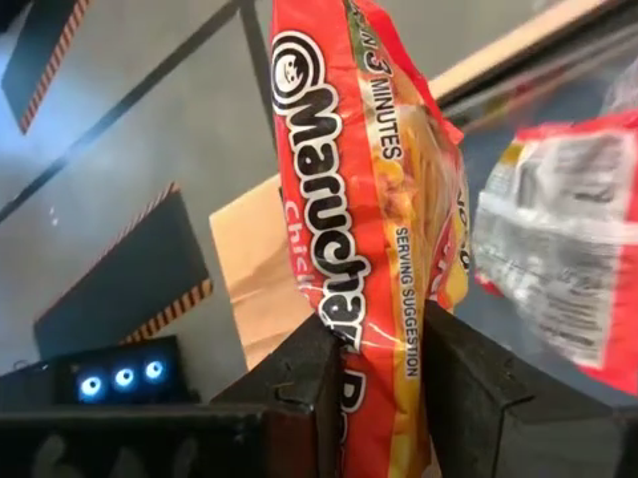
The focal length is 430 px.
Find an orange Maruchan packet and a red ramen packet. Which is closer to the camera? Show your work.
Orange Maruchan packet: pixel (376, 206), depth: about 8.0 cm
Red ramen packet: pixel (580, 199), depth: about 17.9 cm
Depths: 8.0 < 17.9
Closer: orange Maruchan packet
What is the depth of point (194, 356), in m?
1.619
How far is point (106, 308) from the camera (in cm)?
194.7
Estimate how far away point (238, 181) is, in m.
1.524
